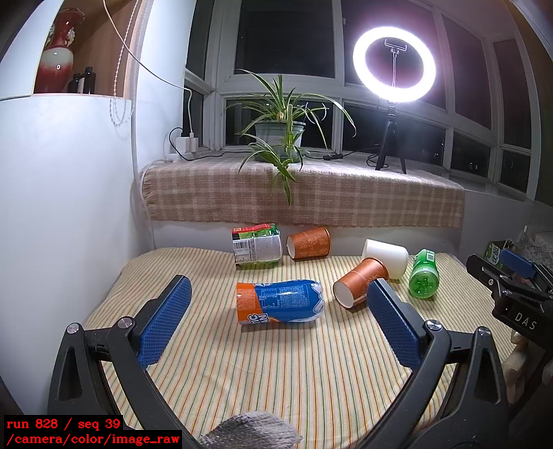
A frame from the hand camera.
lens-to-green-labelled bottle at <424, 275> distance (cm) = 31
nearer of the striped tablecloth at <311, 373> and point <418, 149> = striped tablecloth at <311, 373>
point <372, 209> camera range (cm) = 48
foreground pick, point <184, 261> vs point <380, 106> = point <184, 261>
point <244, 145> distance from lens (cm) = 120
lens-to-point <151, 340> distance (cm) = 6
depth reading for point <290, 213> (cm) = 49
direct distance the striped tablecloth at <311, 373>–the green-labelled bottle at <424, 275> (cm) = 27
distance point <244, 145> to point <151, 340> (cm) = 124
